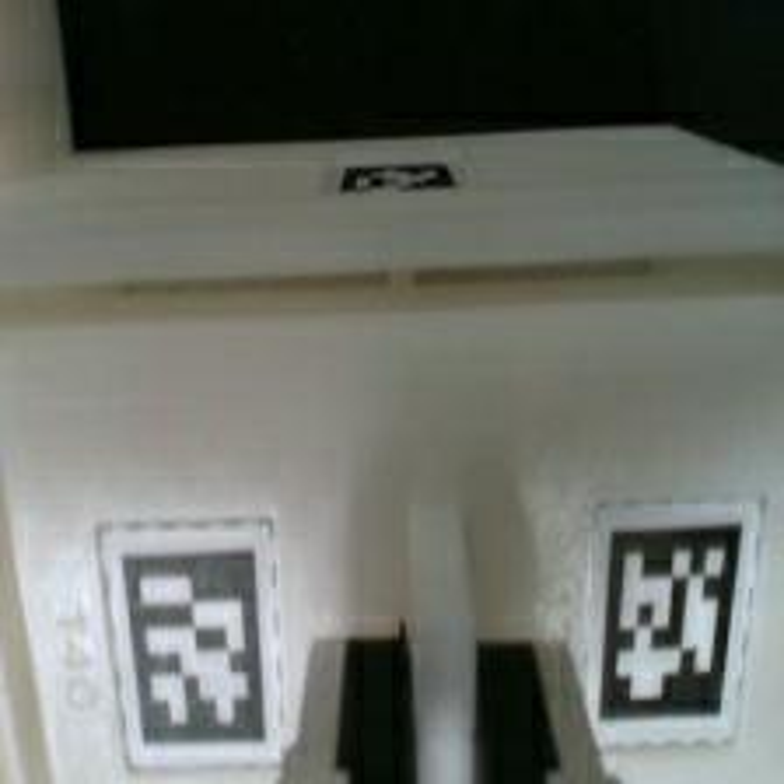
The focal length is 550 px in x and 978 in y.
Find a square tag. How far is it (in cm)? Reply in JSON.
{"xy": [218, 705], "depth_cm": 7.9}
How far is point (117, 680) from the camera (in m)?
0.079
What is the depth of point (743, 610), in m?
0.086
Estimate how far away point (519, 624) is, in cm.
7.7
